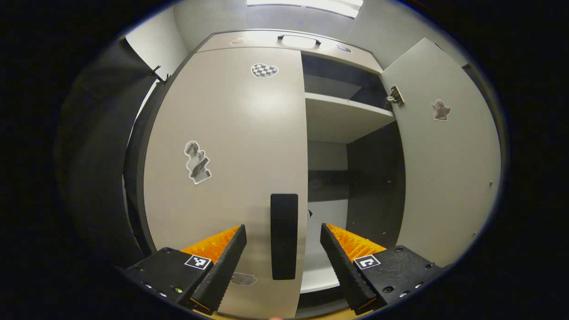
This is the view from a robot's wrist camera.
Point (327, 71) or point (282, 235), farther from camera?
Point (327, 71).

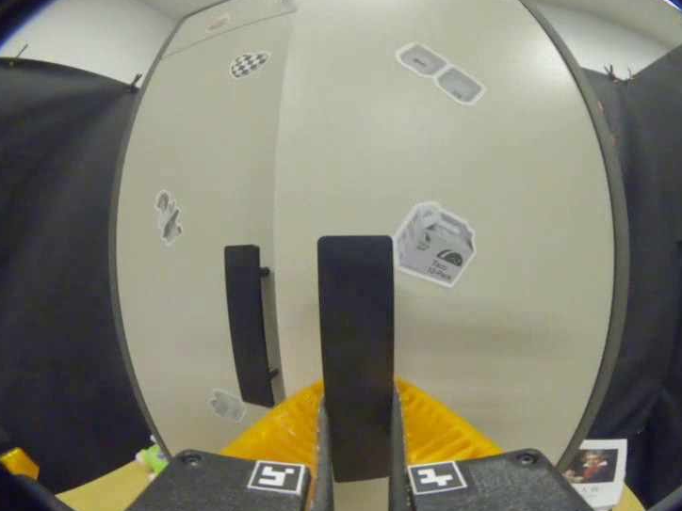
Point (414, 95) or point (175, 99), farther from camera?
Point (175, 99).

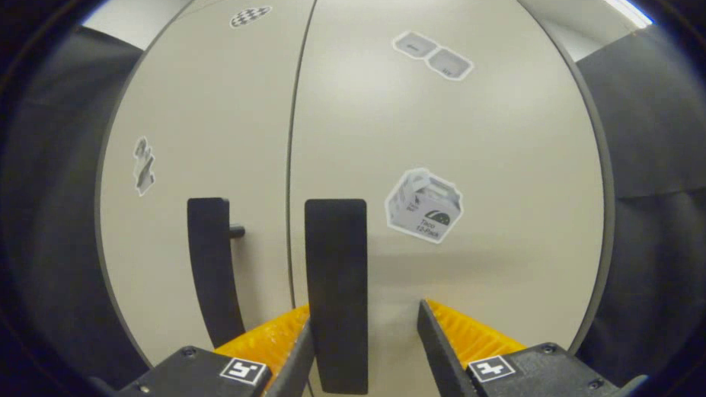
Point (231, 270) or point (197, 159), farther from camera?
Point (197, 159).

